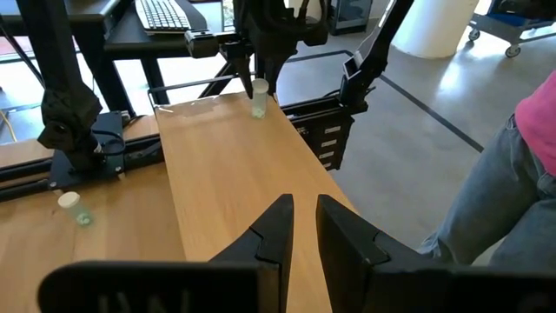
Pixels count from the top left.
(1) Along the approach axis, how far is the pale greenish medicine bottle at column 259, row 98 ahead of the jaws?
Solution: 33.5 centimeters.
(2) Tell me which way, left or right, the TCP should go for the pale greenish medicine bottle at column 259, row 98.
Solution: Left.
